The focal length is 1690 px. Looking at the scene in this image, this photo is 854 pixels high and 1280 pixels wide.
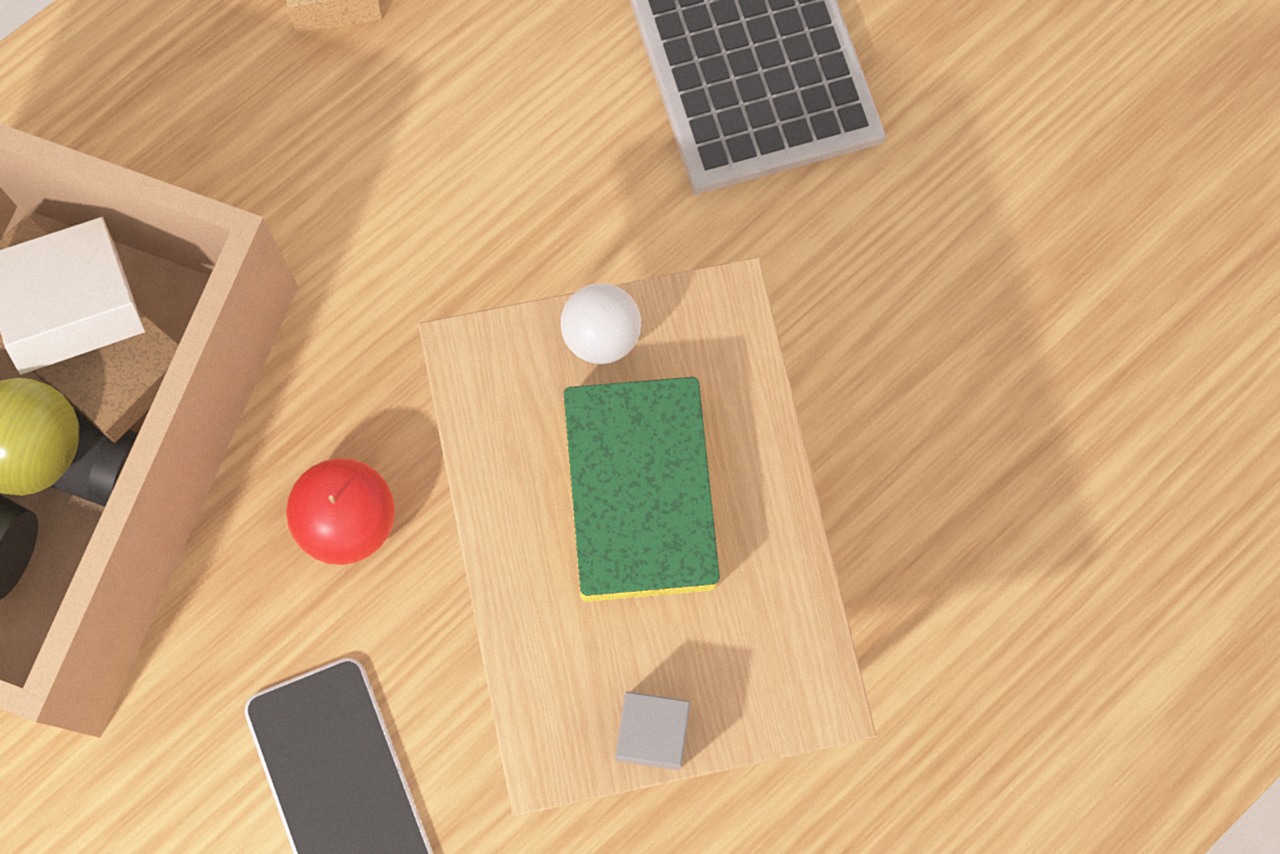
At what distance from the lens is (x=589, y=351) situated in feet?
2.905

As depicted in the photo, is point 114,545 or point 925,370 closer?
point 114,545

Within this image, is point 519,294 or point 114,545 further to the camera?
point 519,294

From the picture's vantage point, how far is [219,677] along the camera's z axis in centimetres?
100.9

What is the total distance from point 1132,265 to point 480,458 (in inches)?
18.15

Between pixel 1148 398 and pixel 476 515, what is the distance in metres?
0.448

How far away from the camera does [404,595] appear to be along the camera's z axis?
1024 mm

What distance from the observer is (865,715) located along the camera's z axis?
87.3cm

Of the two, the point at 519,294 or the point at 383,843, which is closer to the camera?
the point at 383,843

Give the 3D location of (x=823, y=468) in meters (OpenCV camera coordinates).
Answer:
(0.114, 0.026, 1.051)

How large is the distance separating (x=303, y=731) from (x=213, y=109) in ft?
1.336

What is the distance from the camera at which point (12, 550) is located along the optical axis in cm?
97.7

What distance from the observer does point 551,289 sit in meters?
1.075

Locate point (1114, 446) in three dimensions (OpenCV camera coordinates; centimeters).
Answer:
(29.7, 1.2, 106.0)

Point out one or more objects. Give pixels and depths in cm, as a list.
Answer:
- box [64,296]: 95.5 cm
- block [652,730]: 83.6 cm

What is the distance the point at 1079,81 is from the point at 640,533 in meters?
0.480

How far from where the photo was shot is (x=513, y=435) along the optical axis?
905mm

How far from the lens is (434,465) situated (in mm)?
1044
